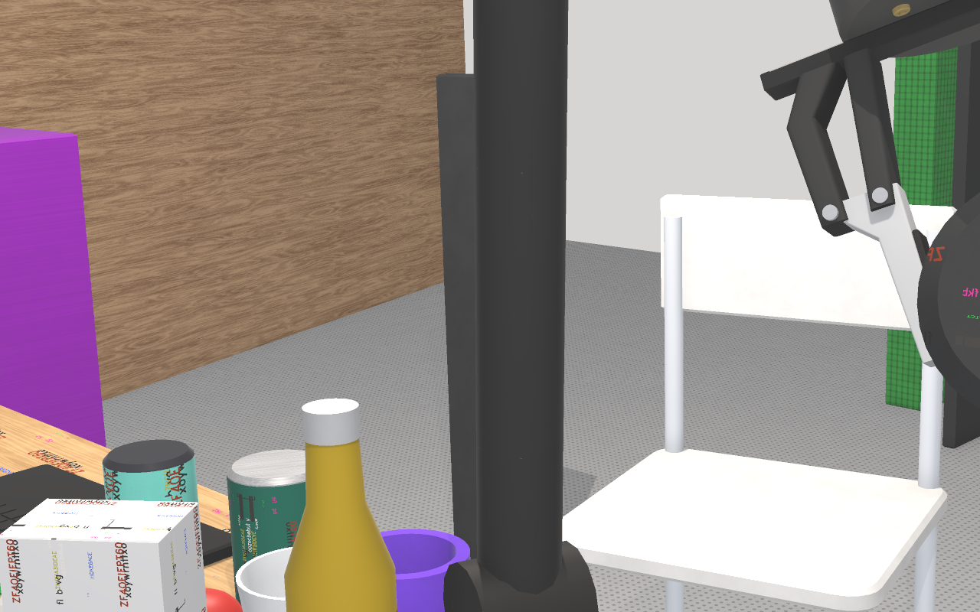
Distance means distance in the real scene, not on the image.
point-to-point distance pixel (448, 563)–pixel (748, 297): 112.7 centimetres
point-to-point distance pixel (514, 281)–pixel (119, 497): 44.4 centimetres
point-to-point distance pixel (703, 499)–pixel (808, 180): 155.8 centimetres
camera range to pixel (808, 180): 41.6 centimetres
